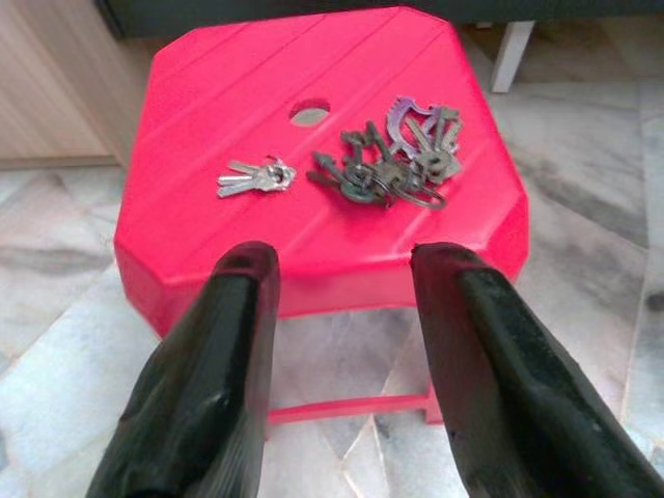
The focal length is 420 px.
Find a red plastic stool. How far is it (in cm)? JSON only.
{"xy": [229, 85], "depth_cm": 32.8}
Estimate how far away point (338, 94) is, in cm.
31.3
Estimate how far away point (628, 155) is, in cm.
84.7
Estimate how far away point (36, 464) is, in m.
0.60
